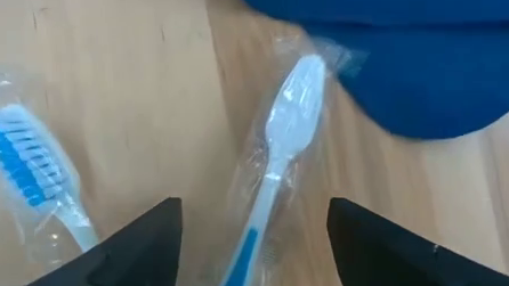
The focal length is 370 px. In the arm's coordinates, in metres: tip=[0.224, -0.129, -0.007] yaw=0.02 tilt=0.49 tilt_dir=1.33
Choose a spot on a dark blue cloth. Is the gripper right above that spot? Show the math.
Dark blue cloth: pixel (433, 14)
Where the gripper would land: (262, 207)
Error right in the image ≈ 0.063 m
Error up in the image ≈ 0.066 m
Image right, in the arm's axes = (cos(yaw), sin(yaw)) = (cos(0.02), sin(0.02)) = (1.000, 0.020)
Image up, in the arm's axes = (-sin(yaw), cos(yaw)) = (-0.020, 1.000)
Move = error right * image right + error up * image up = 0.063 * (1.000, 0.020) + 0.066 * (-0.020, 1.000) = (0.062, 0.067) m
Goal = tip + move = (0.224, -0.129) + (0.062, 0.067) = (0.286, -0.062) m
Length of the move = sqrt(0.062^2 + 0.067^2) = 0.091 m
Lined up (within 0.02 m)? 0.091 >= 0.02, so no
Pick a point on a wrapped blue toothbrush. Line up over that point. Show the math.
Wrapped blue toothbrush: pixel (263, 191)
Where the gripper would land: (262, 207)
Error right in the image ≈ -0.001 m
Error up in the image ≈ 0.004 m
Image right, in the arm's axes = (cos(yaw), sin(yaw)) = (cos(0.02), sin(0.02)) = (1.000, 0.020)
Image up, in the arm's axes = (-sin(yaw), cos(yaw)) = (-0.020, 1.000)
Move = error right * image right + error up * image up = -0.001 * (1.000, 0.020) + 0.004 * (-0.020, 1.000) = (-0.001, 0.004) m
Goal = tip + move = (0.224, -0.129) + (-0.001, 0.004) = (0.223, -0.125) m
Length of the move = sqrt((-0.001)^2 + 0.004^2) = 0.004 m
Lined up before the move (within 0.02 m)? 0.004 < 0.02, so yes
